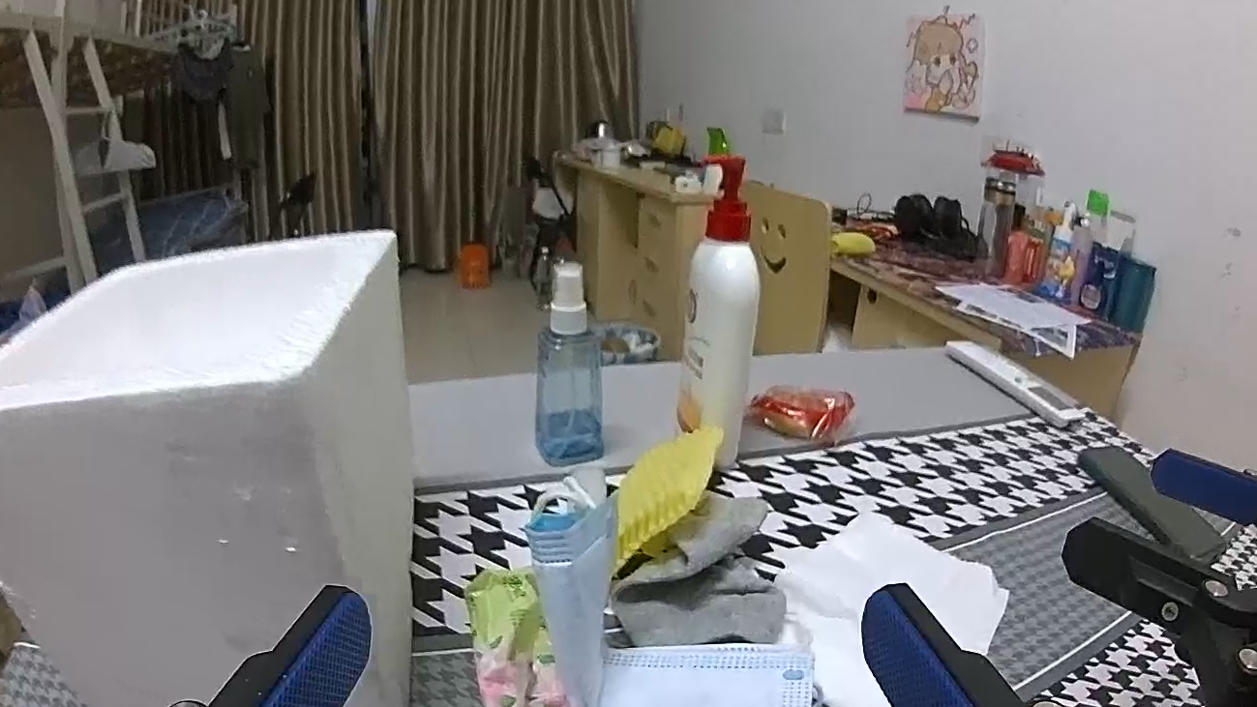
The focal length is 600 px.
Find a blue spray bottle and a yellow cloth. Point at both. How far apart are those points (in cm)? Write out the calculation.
Blue spray bottle: at (569, 381), depth ≈ 37.2 cm
Yellow cloth: at (664, 492), depth ≈ 27.9 cm
Gap across the image ≈ 7.7 cm
Depth gap = 37.2 - 27.9 = 9.3 cm
Straight-line distance = √(gap across the image² + depth gap²) = √(7.7² + 9.3²) = 12.1 cm
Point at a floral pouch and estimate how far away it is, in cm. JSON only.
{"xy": [514, 671], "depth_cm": 21.0}
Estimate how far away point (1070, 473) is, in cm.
40.0
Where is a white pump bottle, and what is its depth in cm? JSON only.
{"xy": [719, 333], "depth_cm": 35.2}
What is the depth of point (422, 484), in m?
0.368
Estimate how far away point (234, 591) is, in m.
0.153
